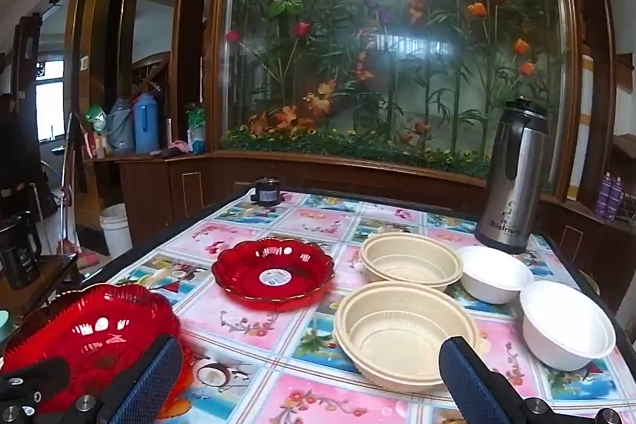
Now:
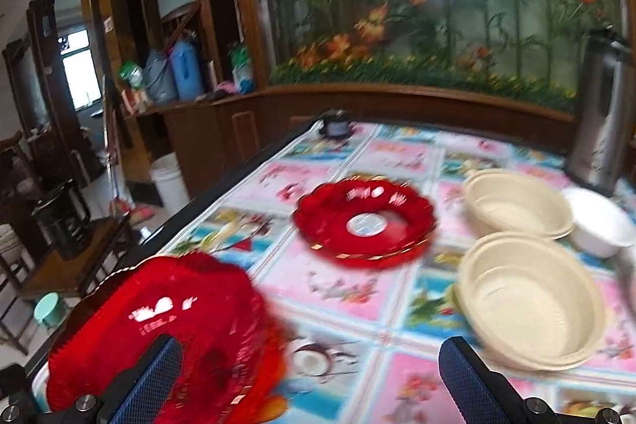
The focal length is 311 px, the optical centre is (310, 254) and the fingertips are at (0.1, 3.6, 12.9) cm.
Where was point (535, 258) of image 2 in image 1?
[416, 302]
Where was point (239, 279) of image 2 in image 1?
[165, 310]
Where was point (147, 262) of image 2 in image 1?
[93, 288]
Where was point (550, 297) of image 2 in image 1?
[431, 335]
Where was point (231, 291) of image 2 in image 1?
[157, 319]
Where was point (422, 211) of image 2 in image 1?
[323, 267]
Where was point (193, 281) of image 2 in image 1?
[128, 307]
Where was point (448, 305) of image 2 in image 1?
[334, 340]
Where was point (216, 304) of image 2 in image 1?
[144, 328]
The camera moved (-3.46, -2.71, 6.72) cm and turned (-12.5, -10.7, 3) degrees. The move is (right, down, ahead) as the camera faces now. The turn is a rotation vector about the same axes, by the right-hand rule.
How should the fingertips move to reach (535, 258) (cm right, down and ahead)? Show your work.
Match in image 1: (416, 302)
Lens distortion: too large to triangulate
Depth by eye: about 23.9 cm
Right of the camera: about 21.4 cm
Down from the camera: about 0.3 cm
Offset = (right, down, depth) - fingertips = (21.4, 0.3, 23.9) - (0.1, 3.6, 12.9) = (21.3, -3.3, 11.0) cm
Is that point where the fingertips would close? no
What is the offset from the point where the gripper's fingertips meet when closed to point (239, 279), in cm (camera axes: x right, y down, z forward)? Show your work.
Match in image 1: (165, 310)
Lens distortion: too large to triangulate
Depth by eye: about 25.4 cm
Right of the camera = (x - centre x) * depth / focal length = (239 - 310) * 25.4 / 311 = -5.8 cm
Down from the camera = (y - centre y) * depth / focal length = (279 - 254) * 25.4 / 311 = 2.0 cm
Offset = (right, down, depth) - fingertips = (-5.8, 2.0, 25.4) - (0.1, 3.6, 12.9) = (-5.9, -1.6, 12.5) cm
Is that point where the fingertips would close? no
